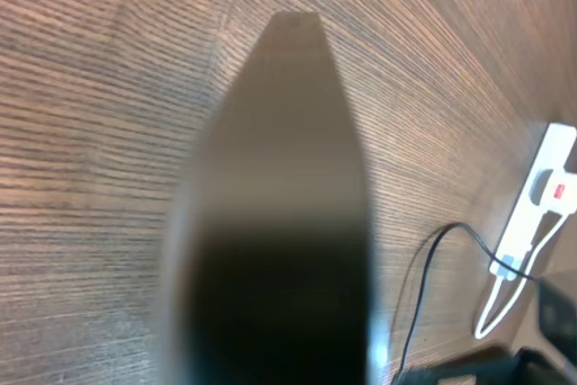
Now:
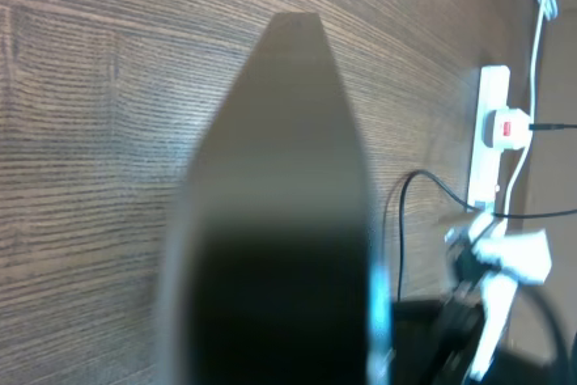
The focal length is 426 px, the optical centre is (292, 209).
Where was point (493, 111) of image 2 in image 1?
[550, 171]
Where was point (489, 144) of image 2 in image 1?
[536, 202]
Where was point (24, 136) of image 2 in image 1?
[122, 62]
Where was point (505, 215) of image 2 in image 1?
[525, 275]
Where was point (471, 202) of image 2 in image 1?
[500, 254]
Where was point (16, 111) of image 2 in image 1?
[122, 33]
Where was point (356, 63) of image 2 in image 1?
[443, 84]
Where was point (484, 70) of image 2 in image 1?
[552, 126]
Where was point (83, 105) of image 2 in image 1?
[186, 46]
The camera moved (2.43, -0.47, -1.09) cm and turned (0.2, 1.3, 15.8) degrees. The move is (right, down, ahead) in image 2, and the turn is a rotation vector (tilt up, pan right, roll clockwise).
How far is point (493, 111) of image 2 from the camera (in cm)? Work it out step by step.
Match in image 1: (550, 171)
Lens distortion: small
Without the rotation = (550, 171) rotated by (-0.2, -1.3, -15.8) degrees = (517, 106)
Shift in x = 517 - 493 = 24 px
Pixels from centre = 517 - 292 = 225 px
Depth = (focal length * move right - pixels from centre * move ahead) / shift = (426 * 2.43 - 225 * (-1.09)) / 24 = (1035.18 - (-245.25)) / 24 = 1280.43 / 24 = 53.4 cm
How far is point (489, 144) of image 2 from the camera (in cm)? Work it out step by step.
Match in image 1: (536, 202)
Lens distortion: small
Without the rotation = (536, 202) rotated by (-0.2, -1.3, -15.8) degrees = (513, 140)
Shift in x = 513 - 489 = 24 px
Pixels from centre = 513 - 292 = 221 px
Depth = (focal length * move right - pixels from centre * move ahead) / shift = (426 * 2.43 - 221 * (-1.09)) / 24 = (1035.18 - (-240.89)) / 24 = 1276.07 / 24 = 53.2 cm
